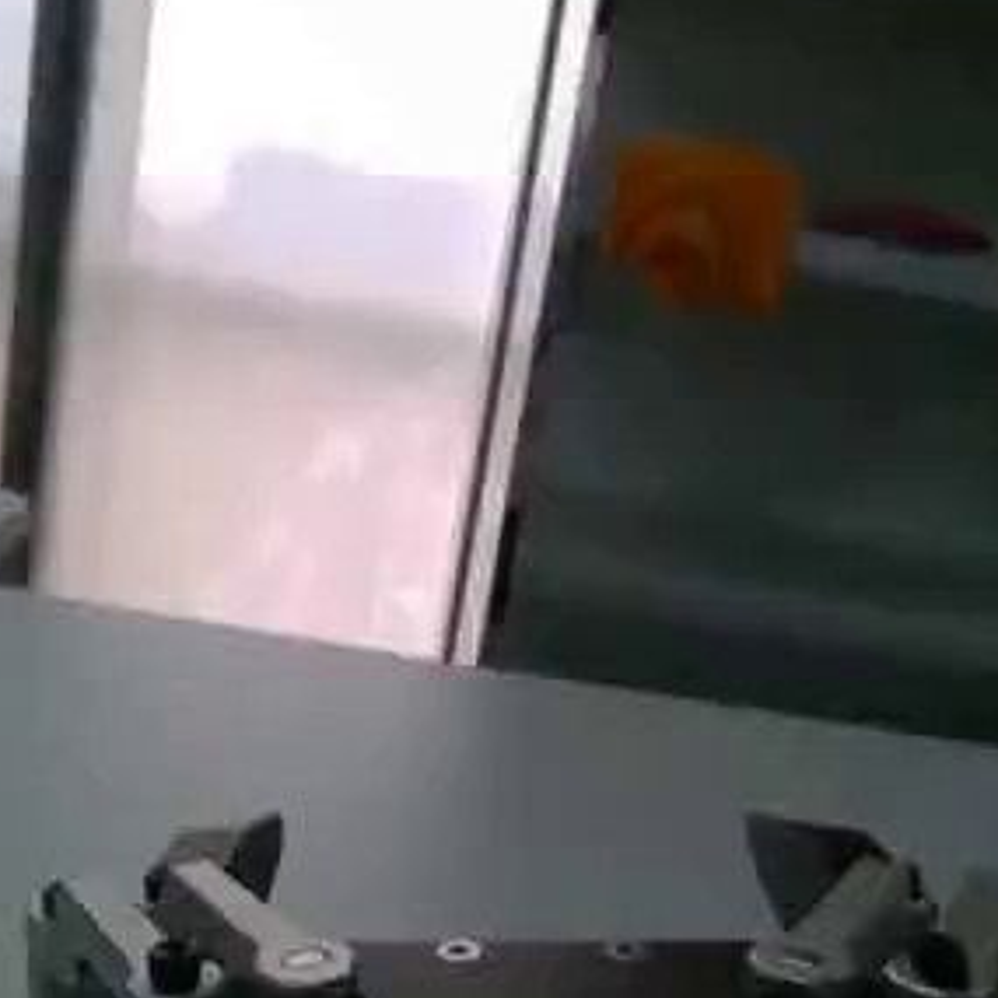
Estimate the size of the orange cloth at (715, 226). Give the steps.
True span ≈ 18.0 cm
Edge pixels: (609, 211), (793, 238)
Span in the image = sqrt((793 - 609)^2 + (238 - 211)^2) = 186 px
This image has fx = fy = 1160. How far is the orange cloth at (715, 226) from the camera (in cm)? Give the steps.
Distance = focal length * true span / span in the image = 1160 * 18.0 / 186 = 112.3 cm
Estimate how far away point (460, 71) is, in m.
1.637
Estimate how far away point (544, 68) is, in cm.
159.6
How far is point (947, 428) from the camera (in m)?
1.542
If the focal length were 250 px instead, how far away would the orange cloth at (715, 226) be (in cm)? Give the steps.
Distance = focal length * true span / span in the image = 250 * 18.0 / 186 = 24.2 cm
